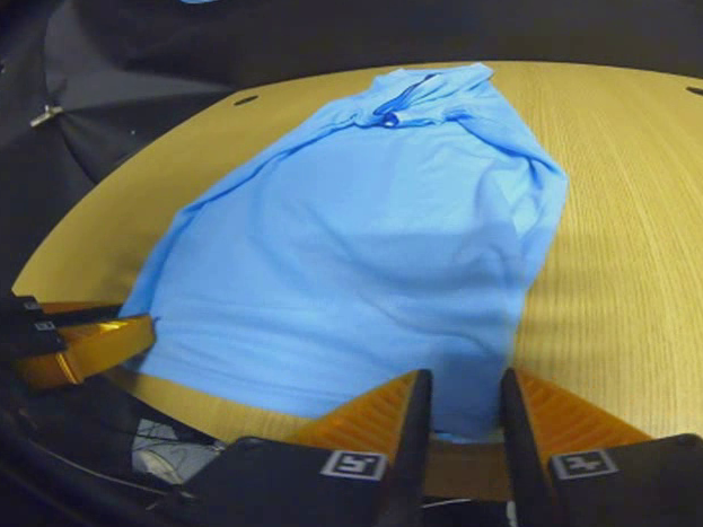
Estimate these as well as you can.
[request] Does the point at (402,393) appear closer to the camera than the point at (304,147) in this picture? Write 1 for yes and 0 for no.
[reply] 1
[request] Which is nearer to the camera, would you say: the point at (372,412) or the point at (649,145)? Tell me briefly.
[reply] I'd say the point at (372,412).
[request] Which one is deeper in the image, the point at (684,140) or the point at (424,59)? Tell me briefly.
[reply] I think the point at (424,59).
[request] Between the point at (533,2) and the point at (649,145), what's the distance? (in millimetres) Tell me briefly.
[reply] Straight line: 425 millimetres.
